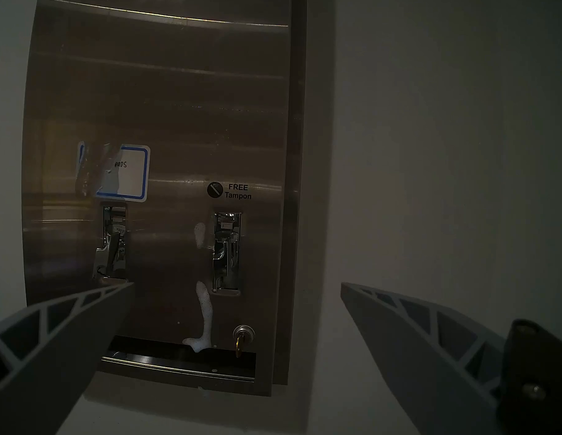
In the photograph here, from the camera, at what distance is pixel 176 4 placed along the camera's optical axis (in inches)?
10.80

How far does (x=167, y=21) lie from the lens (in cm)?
27.6

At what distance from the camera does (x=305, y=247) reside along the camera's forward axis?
0.36m

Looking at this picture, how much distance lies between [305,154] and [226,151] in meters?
0.10

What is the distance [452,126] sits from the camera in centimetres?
35.3

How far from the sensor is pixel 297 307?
1.210ft

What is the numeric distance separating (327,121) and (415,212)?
0.15 meters

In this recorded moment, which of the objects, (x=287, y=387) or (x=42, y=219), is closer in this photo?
(x=42, y=219)

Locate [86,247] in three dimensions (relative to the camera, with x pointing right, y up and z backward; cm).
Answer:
(-21.2, -3.5, -30.0)

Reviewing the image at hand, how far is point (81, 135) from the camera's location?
28.6 centimetres

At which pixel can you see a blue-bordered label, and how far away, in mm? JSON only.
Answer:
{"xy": [121, 171], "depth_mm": 292}

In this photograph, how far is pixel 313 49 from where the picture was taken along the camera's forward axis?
0.34m

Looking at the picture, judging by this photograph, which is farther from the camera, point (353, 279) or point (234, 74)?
point (353, 279)

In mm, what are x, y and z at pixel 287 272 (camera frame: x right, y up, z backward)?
(9, -63, -345)

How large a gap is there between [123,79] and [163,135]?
0.247 ft

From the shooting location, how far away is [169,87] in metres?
0.28

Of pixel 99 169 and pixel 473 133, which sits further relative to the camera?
pixel 473 133

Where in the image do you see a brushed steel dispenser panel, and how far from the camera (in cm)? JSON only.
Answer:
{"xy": [169, 95], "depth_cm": 28.5}

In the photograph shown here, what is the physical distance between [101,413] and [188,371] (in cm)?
20.7
